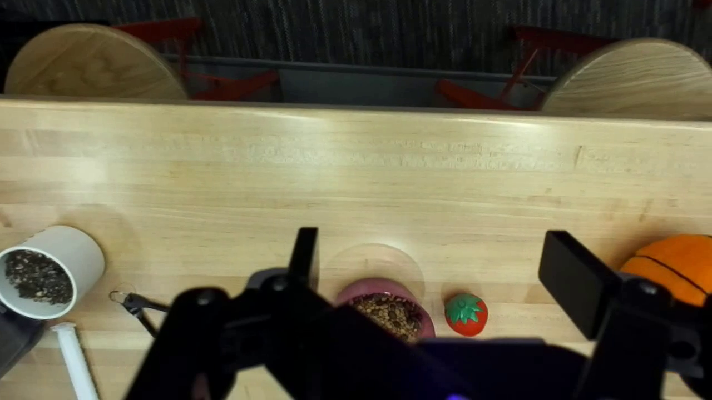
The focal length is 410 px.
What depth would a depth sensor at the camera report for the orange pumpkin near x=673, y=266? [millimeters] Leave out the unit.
380
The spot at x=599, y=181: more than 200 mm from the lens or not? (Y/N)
Y
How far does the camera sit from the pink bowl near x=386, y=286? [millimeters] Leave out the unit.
424
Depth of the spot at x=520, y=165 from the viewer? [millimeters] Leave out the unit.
407
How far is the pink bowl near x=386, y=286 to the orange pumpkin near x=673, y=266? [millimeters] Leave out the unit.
269
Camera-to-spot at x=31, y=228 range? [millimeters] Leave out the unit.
432
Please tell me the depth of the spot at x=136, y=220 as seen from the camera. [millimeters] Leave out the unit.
427
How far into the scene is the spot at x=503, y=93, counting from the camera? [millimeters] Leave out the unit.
1191
